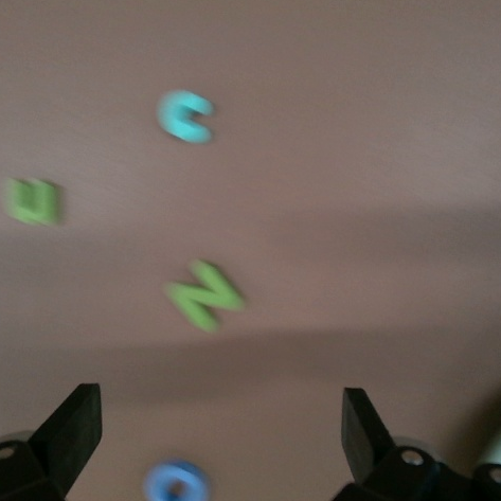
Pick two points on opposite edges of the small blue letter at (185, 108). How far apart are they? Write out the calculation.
Physical size ≈ 2.6 cm
Opposite edges: (183, 139), (187, 91)
Size in pixels = √((187 - 183)² + (139 - 91)²) = 48 px
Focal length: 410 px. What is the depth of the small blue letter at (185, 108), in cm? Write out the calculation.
Depth = focal length · physical size / size in pixels = 410 · 2.6 / 48 = 22.2 cm
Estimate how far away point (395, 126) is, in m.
0.226
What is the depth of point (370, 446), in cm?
11.5
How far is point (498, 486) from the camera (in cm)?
9.2
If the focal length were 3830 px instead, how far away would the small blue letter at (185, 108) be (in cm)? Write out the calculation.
Depth = focal length · physical size / size in pixels = 3830 · 2.6 / 48 = 207.5 cm
